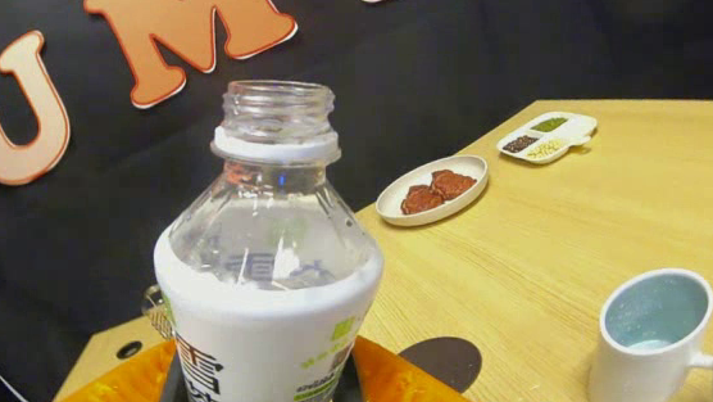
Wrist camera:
1. How far back from the lens is pixel [336, 393]? (in centimetres) Leave out the unit.
12.0
2. At what distance from the camera does pixel [176, 369] appear? (in centimetres) Leave out the unit.
11.6
3. What distance is pixel [509, 53] from the camera at? (in centimetres) Leave out the unit.
93.0
4. In this picture, how far from the camera is pixel [500, 28]? (in centimetres) Leave out the unit.
91.1
5. how far between pixel [509, 53] and pixel [75, 18]
(in centimetres) Leave out the unit.
98.1
6. Distance of pixel [454, 271] from the lens? (in centimetres) Leave out the unit.
52.1
